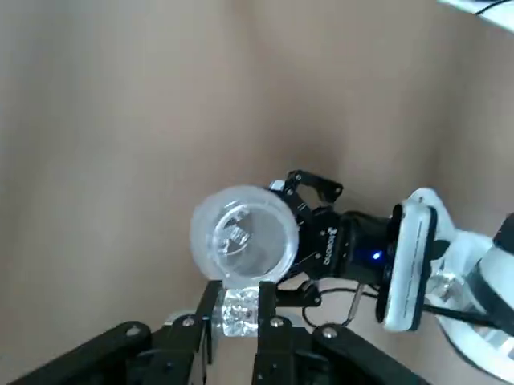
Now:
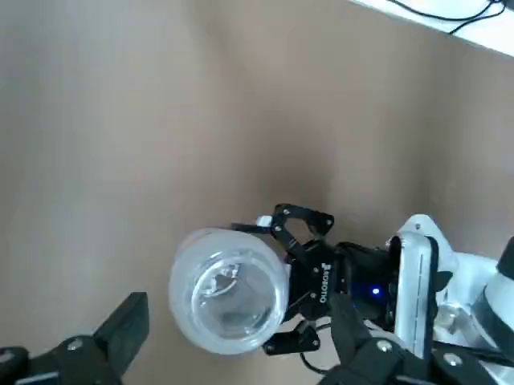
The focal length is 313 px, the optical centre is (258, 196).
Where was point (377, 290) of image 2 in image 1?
[377, 255]
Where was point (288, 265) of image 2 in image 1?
[296, 226]
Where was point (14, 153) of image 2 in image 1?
[45, 108]
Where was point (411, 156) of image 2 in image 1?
[424, 135]
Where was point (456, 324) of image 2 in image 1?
[449, 293]
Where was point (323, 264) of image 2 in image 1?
[329, 228]
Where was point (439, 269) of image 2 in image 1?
[437, 237]
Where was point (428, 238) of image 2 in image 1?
[429, 207]
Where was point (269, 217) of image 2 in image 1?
[282, 182]
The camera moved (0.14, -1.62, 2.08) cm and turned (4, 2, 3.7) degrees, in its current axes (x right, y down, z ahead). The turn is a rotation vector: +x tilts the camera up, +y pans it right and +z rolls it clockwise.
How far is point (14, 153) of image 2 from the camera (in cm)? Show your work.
Match in image 1: (45, 108)
Lens distortion: small
Corrected for the turn = (45, 108) rotated by (-4, -2, -3.7) degrees = (28, 144)
Shift in x = 28 − 14 = 14 px
Pixels from centre = 28 − 258 = -230 px
Depth = (focal length × move right − pixels from centre × move ahead) / shift = (313 × 0.14 − (-230) × 2.08) / 14 = (43.82 − (-478.4)) / 14 = 522.22 / 14 = 37.3 cm
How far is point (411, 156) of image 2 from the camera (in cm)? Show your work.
Match in image 1: (424, 135)
Lens distortion: small
Corrected for the turn = (424, 135) rotated by (-4, -2, -3.7) degrees = (405, 148)
Shift in y = 148 − 156 = -8 px, too small to triangulate
Depth ≈ 49.5 cm
